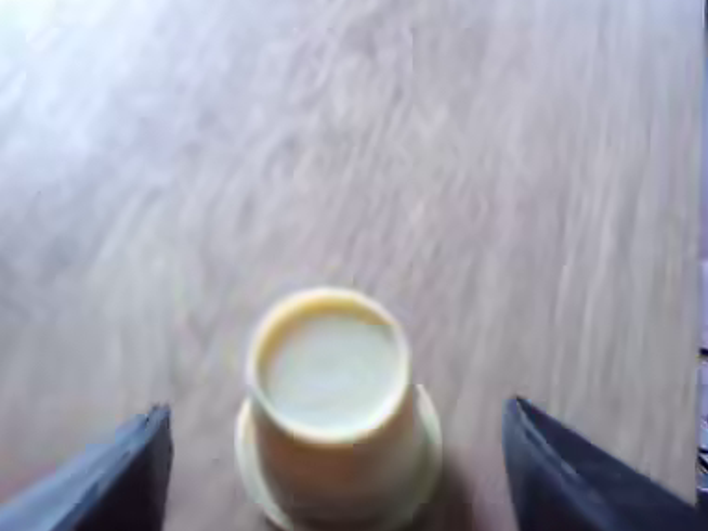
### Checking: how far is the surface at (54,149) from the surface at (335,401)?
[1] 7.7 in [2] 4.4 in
[2] 4.4 in

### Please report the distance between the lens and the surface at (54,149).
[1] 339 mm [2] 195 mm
[2] 195 mm

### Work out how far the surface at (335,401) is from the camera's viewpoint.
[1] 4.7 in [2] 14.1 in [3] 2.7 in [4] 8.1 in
[1] 4.7 in

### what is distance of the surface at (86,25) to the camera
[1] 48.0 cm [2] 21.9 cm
[2] 21.9 cm

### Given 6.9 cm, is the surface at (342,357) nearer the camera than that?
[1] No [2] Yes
[1] No

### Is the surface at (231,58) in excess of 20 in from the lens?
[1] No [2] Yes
[1] No

